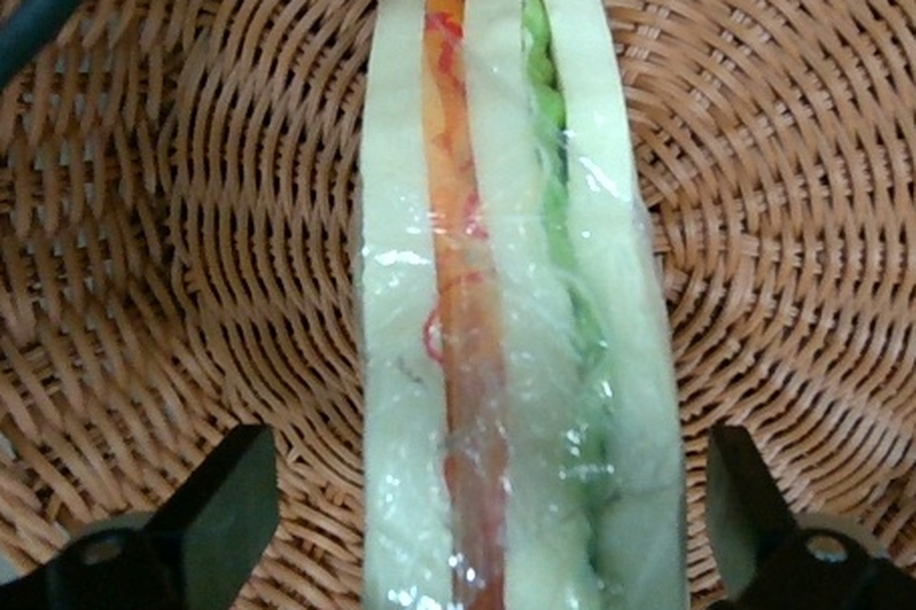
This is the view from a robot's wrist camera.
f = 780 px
<question>What two moves in the plane at right angles to the fingers would put the TCP in line with the sandwich at <510, 302>? Not visible? Then just say "N/A".</question>
<answer>right: 0.005 m, then up: 0.040 m</answer>
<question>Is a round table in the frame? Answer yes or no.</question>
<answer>no</answer>
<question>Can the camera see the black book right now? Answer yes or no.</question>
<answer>no</answer>
<question>In the image, to point at the round reddish-brown wicker basket at <850, 101>, up or down for the end effector? Not visible? Then just say "N/A".</question>
<answer>up</answer>
